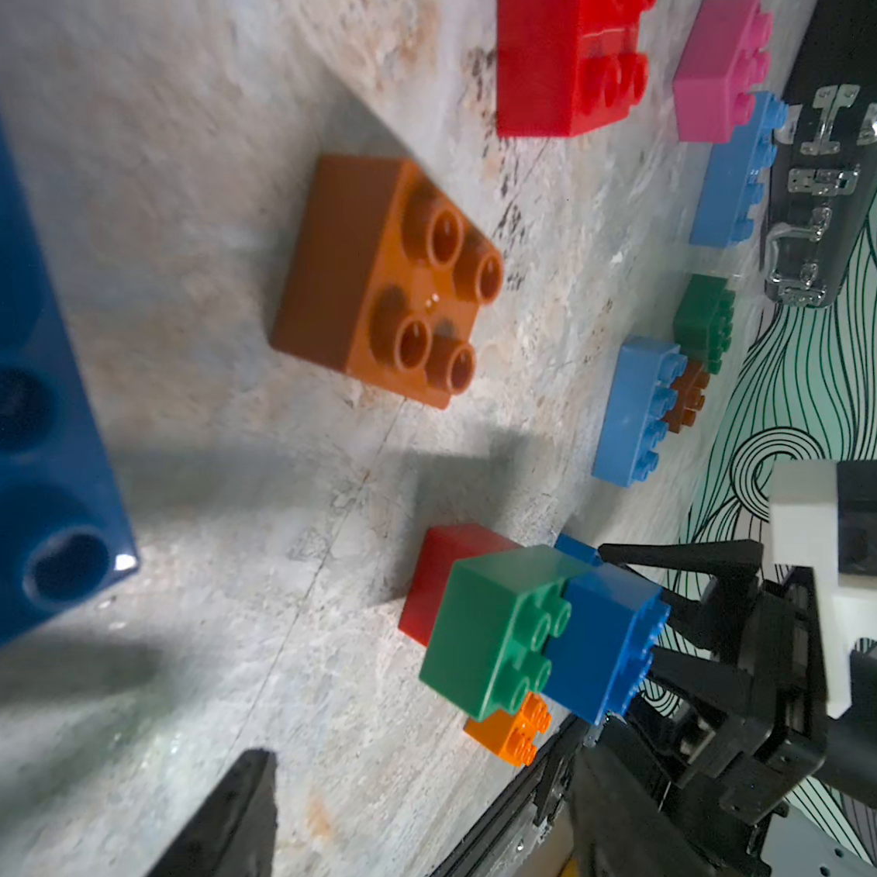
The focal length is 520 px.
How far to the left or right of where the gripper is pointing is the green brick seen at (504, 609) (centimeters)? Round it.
right by 2 centimetres
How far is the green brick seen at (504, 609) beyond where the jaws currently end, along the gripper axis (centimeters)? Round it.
4 centimetres
